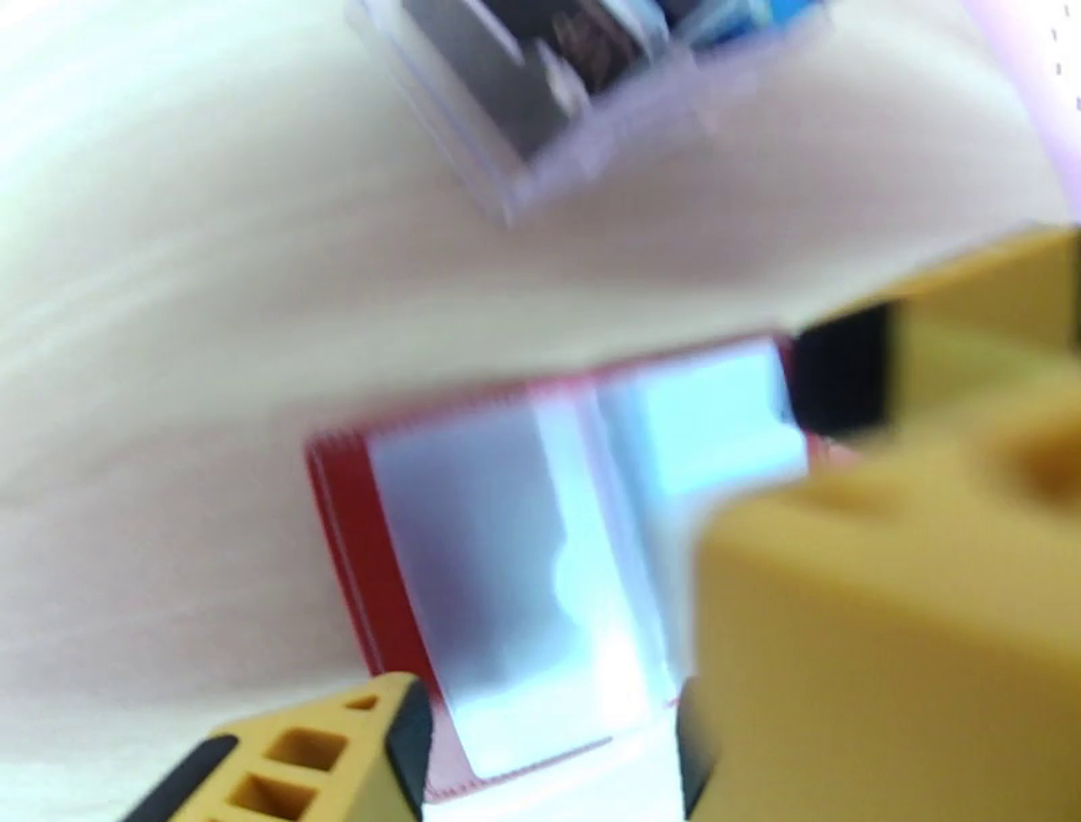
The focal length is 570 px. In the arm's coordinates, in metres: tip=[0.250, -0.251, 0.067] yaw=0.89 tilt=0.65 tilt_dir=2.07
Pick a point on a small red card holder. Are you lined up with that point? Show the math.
Small red card holder: at (339, 454)
Going straight down, the gripper lands at: (494, 629)
Offset right in the picture ≈ -0.040 m
Offset up in the picture ≈ 0.045 m
Picture right, in the arm's axes = (cos(yaw), sin(yaw)) = (cos(0.89), sin(0.89)) = (0.629, 0.777)
Picture up, in the arm's axes = (-sin(yaw), cos(yaw)) = (-0.777, 0.629)
Move = offset right × picture right + offset up × picture up = -0.040 × (0.629, 0.777) + 0.045 × (-0.777, 0.629) = (-0.060, -0.003) m
Goal = tip + move = (0.250, -0.251) + (-0.060, -0.003) = (0.190, -0.254) m
Length of the move = √((-0.060)² + (-0.003)²) = 0.060 m
Lined up (within 0.02 m)? 0.060 ≥ 0.02, so no
